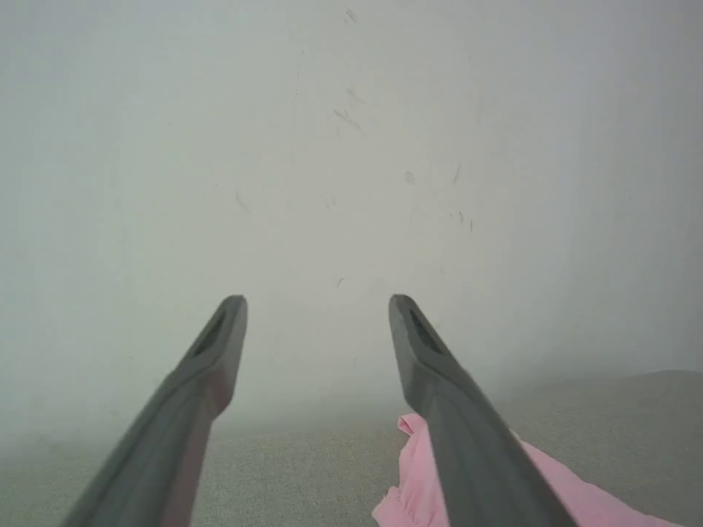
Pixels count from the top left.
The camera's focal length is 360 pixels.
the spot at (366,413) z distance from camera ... 0.557 m
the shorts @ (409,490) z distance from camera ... 0.304 m
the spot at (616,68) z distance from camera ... 0.476 m
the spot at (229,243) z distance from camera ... 0.413 m
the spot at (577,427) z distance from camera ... 0.431 m
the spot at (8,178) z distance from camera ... 0.330 m
